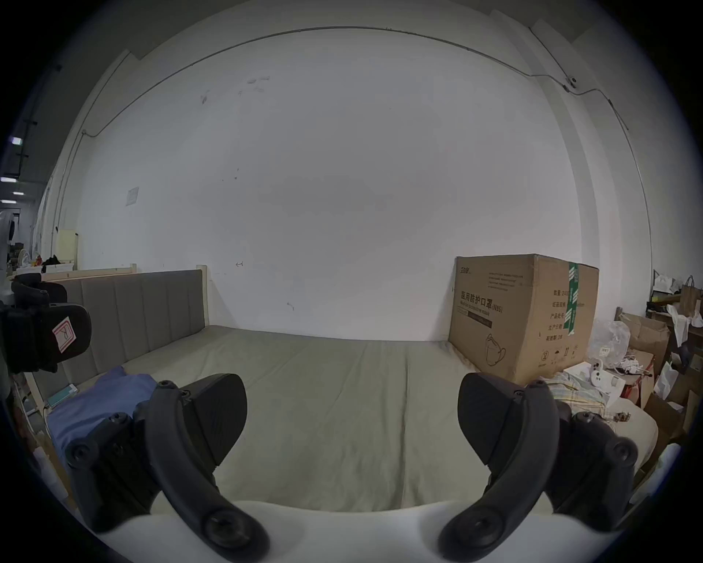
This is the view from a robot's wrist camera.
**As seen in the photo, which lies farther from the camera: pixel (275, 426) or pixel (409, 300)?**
pixel (409, 300)

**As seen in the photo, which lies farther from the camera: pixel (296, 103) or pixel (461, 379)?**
pixel (296, 103)

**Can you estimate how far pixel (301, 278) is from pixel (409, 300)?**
approx. 60.4 cm

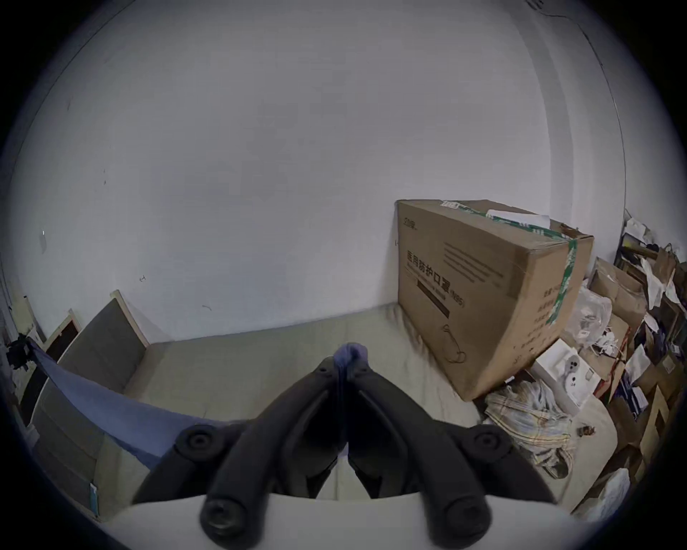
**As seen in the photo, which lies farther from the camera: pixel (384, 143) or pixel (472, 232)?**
pixel (384, 143)

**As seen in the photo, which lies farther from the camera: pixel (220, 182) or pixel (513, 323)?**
pixel (220, 182)

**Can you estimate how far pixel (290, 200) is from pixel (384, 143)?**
approx. 42.7 cm

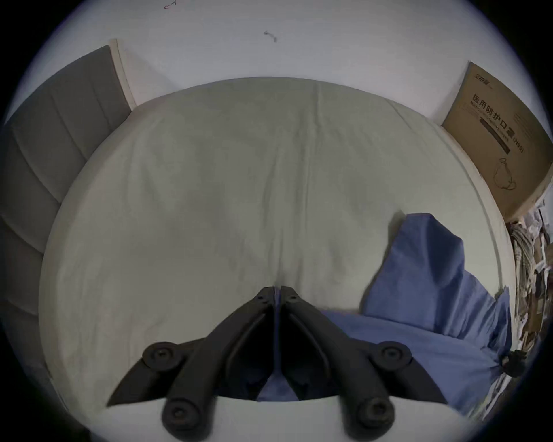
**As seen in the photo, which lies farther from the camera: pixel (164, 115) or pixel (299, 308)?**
pixel (164, 115)

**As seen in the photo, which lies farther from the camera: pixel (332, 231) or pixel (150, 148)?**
pixel (150, 148)

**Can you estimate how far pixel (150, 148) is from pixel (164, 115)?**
approx. 16.4 cm

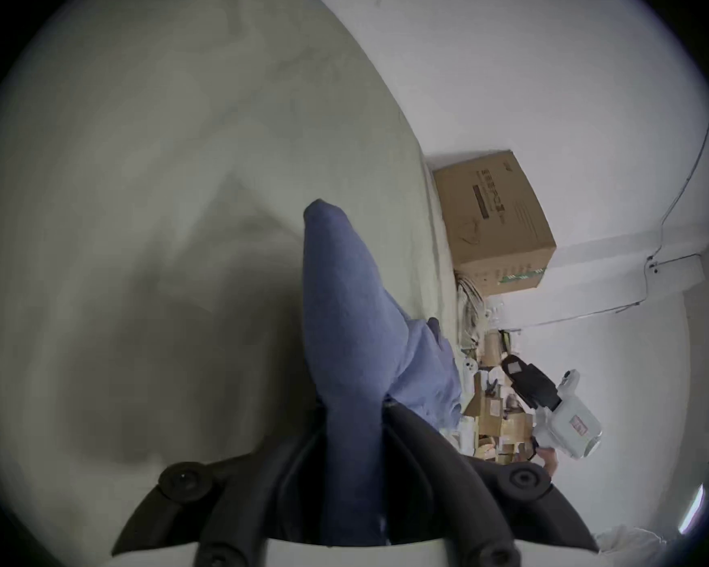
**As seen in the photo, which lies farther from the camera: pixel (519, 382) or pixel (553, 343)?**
pixel (553, 343)

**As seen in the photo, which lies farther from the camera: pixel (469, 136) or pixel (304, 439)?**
pixel (469, 136)

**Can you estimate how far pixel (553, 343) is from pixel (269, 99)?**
approx. 343.9 cm

